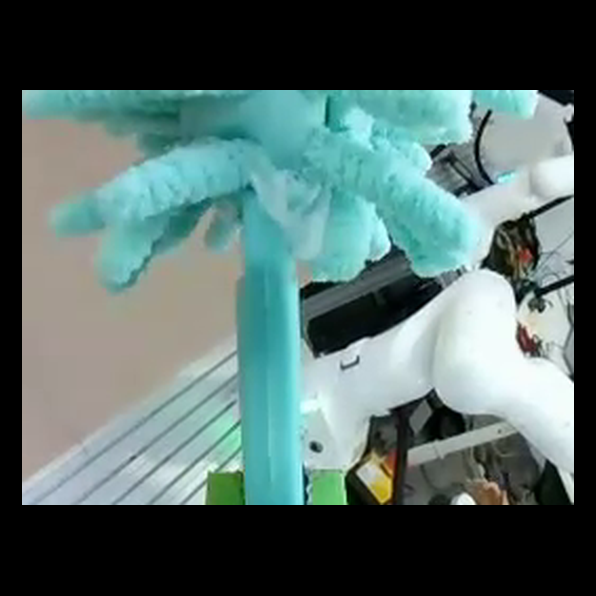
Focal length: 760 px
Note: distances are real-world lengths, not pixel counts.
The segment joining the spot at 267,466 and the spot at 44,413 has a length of 0.611 meters.
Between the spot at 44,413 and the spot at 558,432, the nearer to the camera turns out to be the spot at 44,413.
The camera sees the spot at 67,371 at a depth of 0.719 meters.
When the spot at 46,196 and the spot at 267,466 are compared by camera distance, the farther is the spot at 46,196.
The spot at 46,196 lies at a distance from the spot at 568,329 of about 2.298 meters.
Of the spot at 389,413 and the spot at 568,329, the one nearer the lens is the spot at 389,413.
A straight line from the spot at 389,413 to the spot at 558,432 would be 0.254 meters long.
